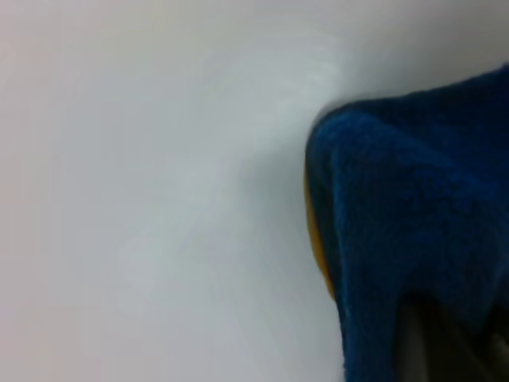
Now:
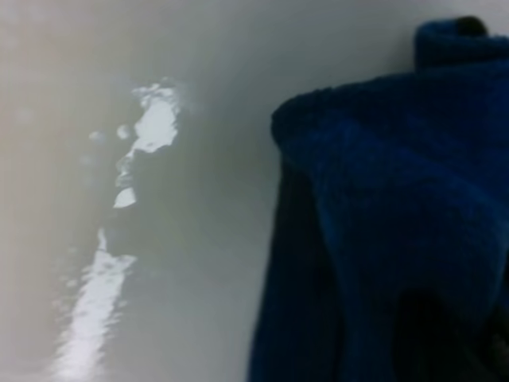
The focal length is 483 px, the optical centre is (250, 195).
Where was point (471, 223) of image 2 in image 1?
moved
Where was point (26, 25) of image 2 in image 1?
out of view
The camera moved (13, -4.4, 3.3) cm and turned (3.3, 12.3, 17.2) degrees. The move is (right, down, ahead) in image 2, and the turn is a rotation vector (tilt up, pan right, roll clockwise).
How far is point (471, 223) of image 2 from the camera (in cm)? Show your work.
Match in image 1: it moved, so can't triangulate
Depth: about 10.8 cm
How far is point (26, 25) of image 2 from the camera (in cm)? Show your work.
Match in image 1: out of view, so can't triangulate
Depth: about 11.6 cm
